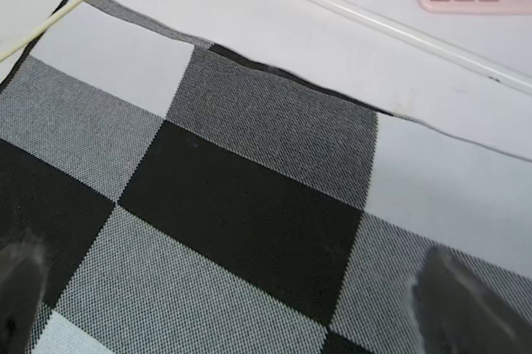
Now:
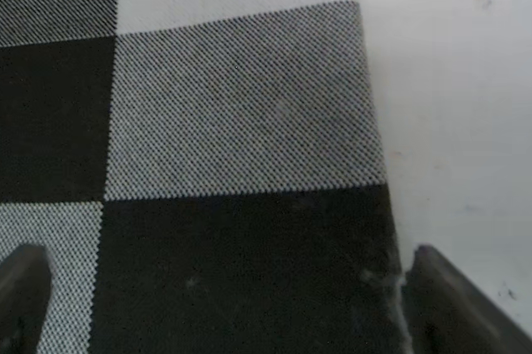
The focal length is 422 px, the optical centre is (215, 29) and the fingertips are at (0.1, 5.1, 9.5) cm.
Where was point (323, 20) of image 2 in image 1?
[530, 292]
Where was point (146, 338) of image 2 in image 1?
out of view
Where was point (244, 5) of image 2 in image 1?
[468, 245]
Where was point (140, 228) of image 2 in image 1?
out of view
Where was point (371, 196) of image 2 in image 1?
out of view
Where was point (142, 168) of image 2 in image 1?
[363, 321]
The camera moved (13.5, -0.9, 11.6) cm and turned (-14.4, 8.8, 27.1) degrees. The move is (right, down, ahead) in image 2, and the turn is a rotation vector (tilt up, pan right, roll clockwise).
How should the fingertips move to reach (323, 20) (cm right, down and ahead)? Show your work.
In image 1: (530, 292)
Lens distortion: small
With the camera's turn undone = (530, 292) rotated by (14.4, -8.8, -27.1) degrees = (470, 23)
Parallax in x = 470 - 323 = 147 px
Pixels from centre = 470 - 215 = 255 px
Depth = (focal length × move right - pixels from centre × move ahead) / parallax = (422 × 13.5 - 255 × 11.6) / 147 = (5697 - 2958) / 147 = 2739 / 147 = 18.6 cm
Right of the camera = (x - centre x) × depth / focal length = (323 - 215) × 18.6 / 422 = 4.8 cm
Down from the camera = (y - centre y) × depth / focal length = (20 - 29) × 18.6 / 422 = -0.4 cm
From the fingertips = (right, down, depth) - fingertips = (4.8, -0.4, 18.6) - (0.1, 5.1, 9.5) = (4.7, -5.5, 9.1) cm
Between the fingers? no
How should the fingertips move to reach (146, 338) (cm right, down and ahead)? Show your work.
In image 1: out of view, so can't triangulate
Depth ≈ 17.0 cm
Right of the camera ≈ -2.8 cm
Down from the camera ≈ 11.6 cm
From the fingertips = (right, down, depth) - fingertips = (-2.8, 11.6, 17.0) - (0.1, 5.1, 9.5) = (-2.9, 6.5, 7.5) cm
Between the fingers? no
